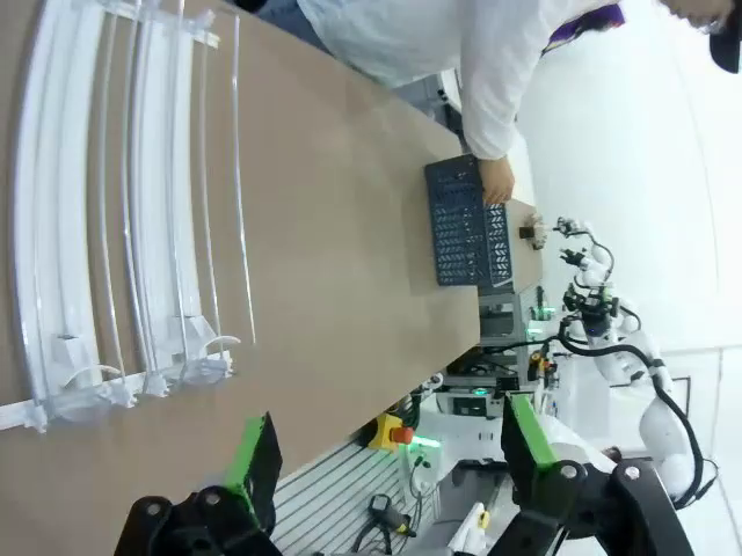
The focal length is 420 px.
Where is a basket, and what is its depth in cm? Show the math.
Location: (470, 231)
Endpoints: (461, 157), (476, 283)
Span in the image = √((476 - 461)² + (283 - 157)²) = 127 px
Physical span ≈ 27.6 cm
Distance from the camera = focal length × physical span / span in the image = 420 × 27.6 / 127 = 91.3 cm
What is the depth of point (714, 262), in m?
3.17
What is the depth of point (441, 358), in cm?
92.7
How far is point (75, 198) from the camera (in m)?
0.27
